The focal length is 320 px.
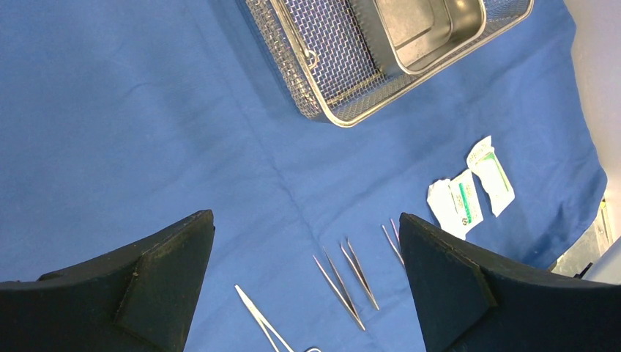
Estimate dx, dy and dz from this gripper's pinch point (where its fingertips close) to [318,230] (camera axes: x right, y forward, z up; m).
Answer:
(0.012, 0.226, -0.044)

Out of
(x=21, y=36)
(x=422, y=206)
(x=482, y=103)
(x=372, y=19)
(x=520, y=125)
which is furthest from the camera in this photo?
(x=520, y=125)

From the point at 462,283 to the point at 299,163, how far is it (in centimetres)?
27.9

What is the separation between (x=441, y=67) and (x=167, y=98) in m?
0.288

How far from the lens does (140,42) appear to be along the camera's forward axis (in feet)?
0.911

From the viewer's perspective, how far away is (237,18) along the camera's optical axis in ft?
1.023

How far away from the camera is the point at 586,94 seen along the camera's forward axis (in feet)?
1.965

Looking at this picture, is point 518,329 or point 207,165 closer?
point 518,329

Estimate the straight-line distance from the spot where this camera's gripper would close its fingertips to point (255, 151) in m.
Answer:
0.198

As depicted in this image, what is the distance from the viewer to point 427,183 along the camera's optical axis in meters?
0.444

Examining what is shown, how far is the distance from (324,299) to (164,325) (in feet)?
1.029

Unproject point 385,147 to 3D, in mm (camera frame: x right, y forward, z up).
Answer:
(97, 407, 40)

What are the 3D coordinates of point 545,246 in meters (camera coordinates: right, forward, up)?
(0.433, 0.577, -0.126)

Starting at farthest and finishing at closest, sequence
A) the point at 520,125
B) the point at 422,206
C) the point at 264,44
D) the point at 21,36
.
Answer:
the point at 520,125, the point at 422,206, the point at 264,44, the point at 21,36

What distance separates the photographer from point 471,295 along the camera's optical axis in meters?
0.082

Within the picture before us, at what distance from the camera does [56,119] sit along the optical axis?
25.7 cm

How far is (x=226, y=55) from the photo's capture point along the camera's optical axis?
1.021 ft

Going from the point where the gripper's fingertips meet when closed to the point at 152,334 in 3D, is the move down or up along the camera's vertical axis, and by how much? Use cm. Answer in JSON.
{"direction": "down", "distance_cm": 2.8}

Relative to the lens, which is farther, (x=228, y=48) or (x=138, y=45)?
(x=228, y=48)

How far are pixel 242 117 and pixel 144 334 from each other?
26.0 cm

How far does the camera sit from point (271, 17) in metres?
0.281

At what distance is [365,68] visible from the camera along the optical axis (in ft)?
1.248

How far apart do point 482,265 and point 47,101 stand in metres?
0.321

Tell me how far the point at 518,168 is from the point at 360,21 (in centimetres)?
37.6

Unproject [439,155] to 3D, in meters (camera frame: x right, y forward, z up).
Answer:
(0.184, 0.449, 0.033)

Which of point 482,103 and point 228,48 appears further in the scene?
point 482,103

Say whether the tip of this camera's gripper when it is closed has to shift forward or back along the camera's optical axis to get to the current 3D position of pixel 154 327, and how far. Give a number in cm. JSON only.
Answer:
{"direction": "back", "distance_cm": 5.6}
